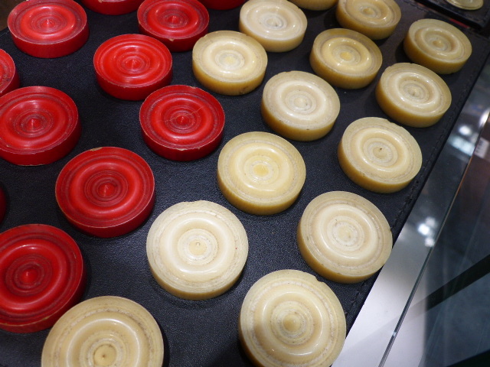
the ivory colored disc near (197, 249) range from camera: 21.1 cm
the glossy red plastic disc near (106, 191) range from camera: 21.8 cm
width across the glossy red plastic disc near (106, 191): 3.2 cm
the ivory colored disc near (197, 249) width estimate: 3.2 cm
